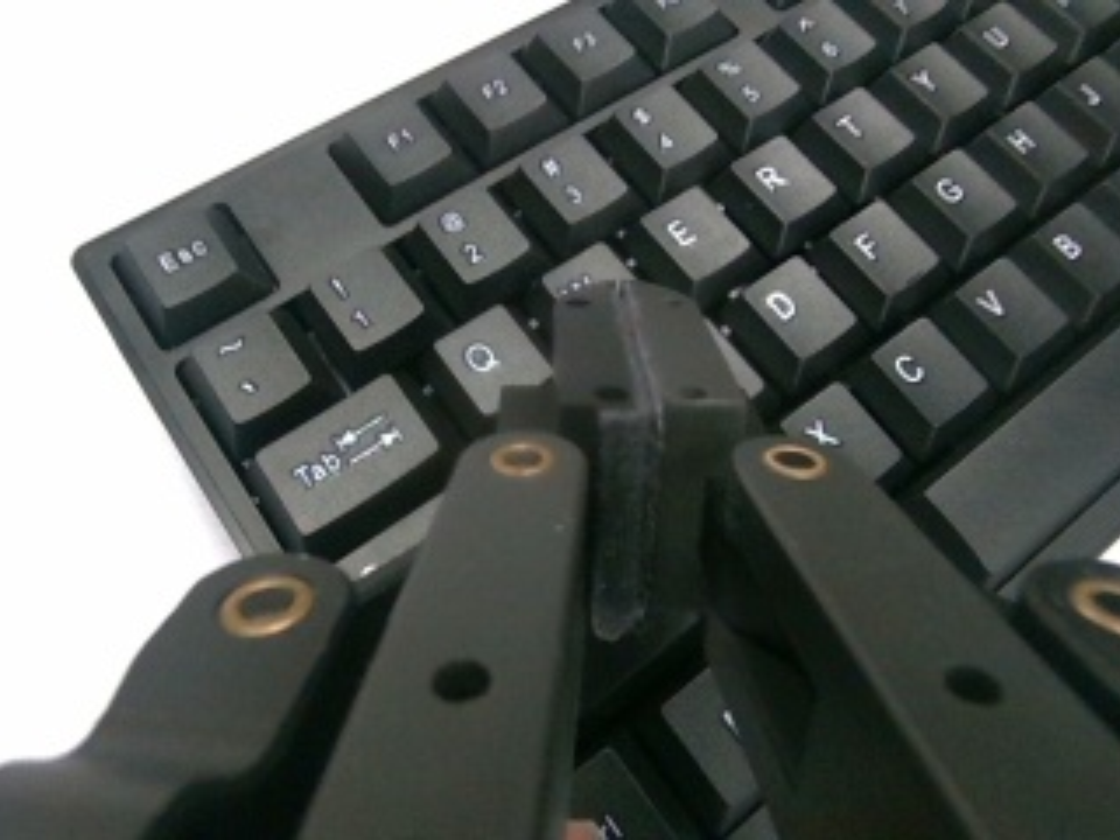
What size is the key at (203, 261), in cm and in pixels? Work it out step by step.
Real span ≈ 1.8 cm
Edges: (133, 301), (242, 239)
Span in pixels = √((242 - 133)² + (301 - 239)²) = 125 px
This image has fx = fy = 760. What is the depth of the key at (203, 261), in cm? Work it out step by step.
Distance from the camera = focal length · real span / span in pixels = 760 · 1.8 / 125 = 10.9 cm
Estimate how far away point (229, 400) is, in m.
0.10
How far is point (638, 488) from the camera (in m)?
0.08
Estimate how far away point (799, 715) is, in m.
0.07
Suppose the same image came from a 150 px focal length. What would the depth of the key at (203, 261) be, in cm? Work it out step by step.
Distance from the camera = focal length · real span / span in pixels = 150 · 1.8 / 125 = 2.2 cm
